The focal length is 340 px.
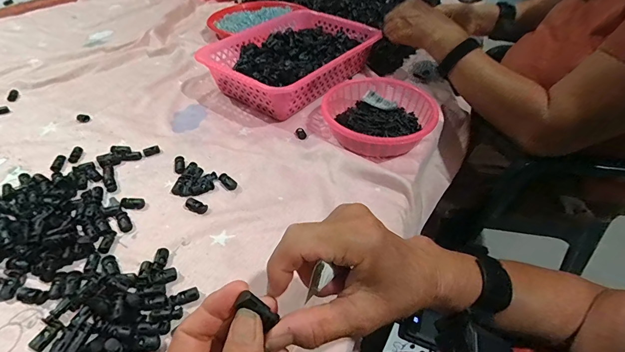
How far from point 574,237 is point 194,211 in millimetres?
690

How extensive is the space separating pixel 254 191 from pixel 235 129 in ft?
0.469

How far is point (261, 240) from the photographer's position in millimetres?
400

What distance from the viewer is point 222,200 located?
43.9 centimetres

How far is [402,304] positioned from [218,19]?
2.596 feet

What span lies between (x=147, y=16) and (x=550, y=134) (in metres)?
0.936

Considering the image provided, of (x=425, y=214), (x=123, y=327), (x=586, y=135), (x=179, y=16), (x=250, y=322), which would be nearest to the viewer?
(x=250, y=322)

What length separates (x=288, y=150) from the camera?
50.1 cm

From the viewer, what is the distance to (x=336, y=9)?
823 mm

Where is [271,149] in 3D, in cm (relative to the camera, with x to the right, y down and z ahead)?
(-6.0, -3.9, 50.4)

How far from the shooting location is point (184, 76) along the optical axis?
659 mm

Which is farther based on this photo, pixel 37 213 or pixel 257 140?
pixel 257 140

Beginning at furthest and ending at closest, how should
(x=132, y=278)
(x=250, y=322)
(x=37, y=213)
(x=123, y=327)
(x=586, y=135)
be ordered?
1. (x=586, y=135)
2. (x=37, y=213)
3. (x=132, y=278)
4. (x=123, y=327)
5. (x=250, y=322)

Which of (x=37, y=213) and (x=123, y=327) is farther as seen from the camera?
(x=37, y=213)

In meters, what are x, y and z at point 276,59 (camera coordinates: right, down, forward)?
(-0.065, -0.210, 0.619)

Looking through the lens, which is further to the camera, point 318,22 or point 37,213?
point 318,22

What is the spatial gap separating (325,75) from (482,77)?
243 mm

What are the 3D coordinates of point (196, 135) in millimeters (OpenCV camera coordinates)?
(-181, -63, 535)

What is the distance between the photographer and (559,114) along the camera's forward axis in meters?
0.474

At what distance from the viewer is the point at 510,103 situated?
1.672 feet

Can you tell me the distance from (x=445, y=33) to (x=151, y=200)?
1.635 ft

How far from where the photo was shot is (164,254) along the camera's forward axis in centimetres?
37.6

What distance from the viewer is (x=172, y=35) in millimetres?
787
